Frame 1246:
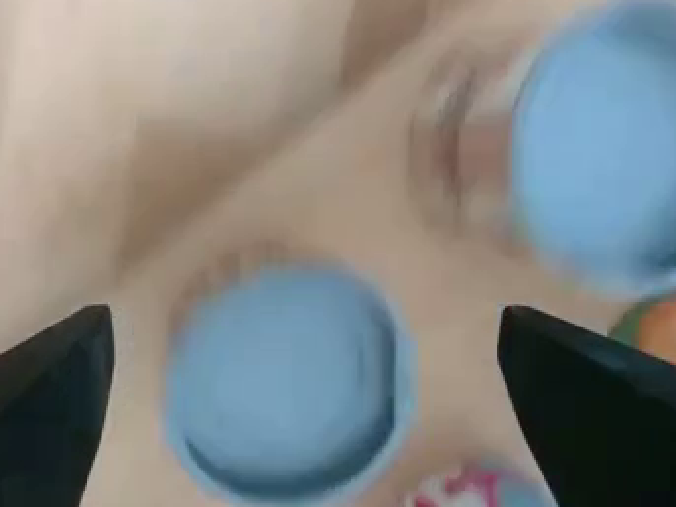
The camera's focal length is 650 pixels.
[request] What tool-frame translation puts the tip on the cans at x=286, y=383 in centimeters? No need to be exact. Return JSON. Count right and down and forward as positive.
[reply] {"right_cm": 0, "down_cm": 4, "forward_cm": 4}
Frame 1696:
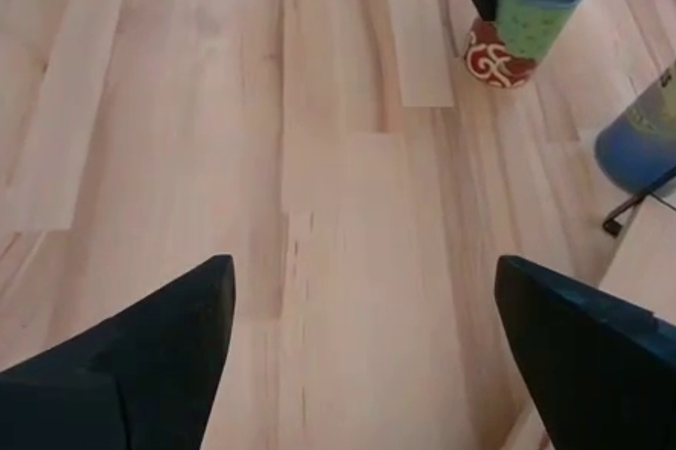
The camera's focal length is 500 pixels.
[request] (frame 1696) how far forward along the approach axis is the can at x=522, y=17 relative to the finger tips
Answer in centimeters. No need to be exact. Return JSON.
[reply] {"result_cm": 27}
